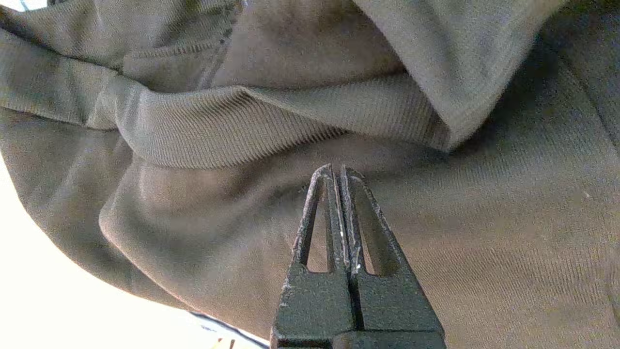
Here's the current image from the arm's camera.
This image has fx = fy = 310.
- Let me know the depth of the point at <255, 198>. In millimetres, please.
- Approximately 164mm.
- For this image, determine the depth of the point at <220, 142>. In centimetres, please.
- Approximately 15.4cm.
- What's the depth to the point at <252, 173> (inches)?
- Approximately 6.4in.
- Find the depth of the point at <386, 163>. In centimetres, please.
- Approximately 13.5cm.
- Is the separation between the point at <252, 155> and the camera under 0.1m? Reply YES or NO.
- NO.
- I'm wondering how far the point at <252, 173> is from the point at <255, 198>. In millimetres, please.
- Approximately 13mm.
